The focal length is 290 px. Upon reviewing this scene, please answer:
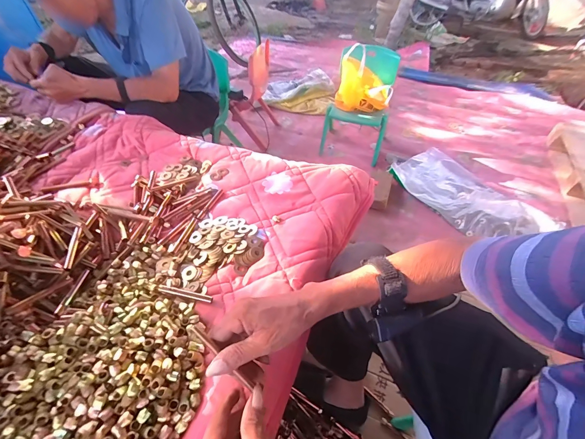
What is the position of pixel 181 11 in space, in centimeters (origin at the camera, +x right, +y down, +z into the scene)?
(-37.0, -68.9, 97.1)

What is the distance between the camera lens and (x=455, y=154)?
1.875m

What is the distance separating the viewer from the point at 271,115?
6.281 feet

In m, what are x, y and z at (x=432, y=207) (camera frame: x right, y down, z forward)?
(0.674, -0.055, 1.407)

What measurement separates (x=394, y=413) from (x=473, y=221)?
2.961 feet

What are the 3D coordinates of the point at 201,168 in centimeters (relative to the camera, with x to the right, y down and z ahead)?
(-20.9, -11.7, 67.4)

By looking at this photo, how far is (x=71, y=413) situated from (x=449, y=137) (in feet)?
7.780

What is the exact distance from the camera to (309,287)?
1.220 ft

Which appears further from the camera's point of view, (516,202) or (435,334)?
(516,202)

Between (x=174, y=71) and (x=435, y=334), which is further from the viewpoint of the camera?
(x=174, y=71)

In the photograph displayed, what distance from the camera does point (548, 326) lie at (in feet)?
1.012

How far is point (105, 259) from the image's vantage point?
51.0 centimetres

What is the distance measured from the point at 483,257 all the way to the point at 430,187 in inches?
49.94

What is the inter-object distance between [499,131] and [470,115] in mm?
257

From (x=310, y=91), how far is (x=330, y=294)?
2220 mm

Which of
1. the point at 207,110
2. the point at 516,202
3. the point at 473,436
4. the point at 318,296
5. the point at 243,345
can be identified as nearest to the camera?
the point at 243,345

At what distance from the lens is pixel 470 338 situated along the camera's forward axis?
42.6cm

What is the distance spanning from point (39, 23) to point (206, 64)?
0.866 meters

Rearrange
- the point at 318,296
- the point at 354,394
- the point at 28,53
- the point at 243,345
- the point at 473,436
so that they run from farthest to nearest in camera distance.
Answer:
the point at 28,53 → the point at 354,394 → the point at 473,436 → the point at 318,296 → the point at 243,345

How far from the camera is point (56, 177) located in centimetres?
65.5

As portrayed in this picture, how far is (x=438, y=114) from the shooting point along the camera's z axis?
2400mm

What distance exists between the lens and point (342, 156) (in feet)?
5.703

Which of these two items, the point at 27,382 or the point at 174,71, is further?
the point at 174,71
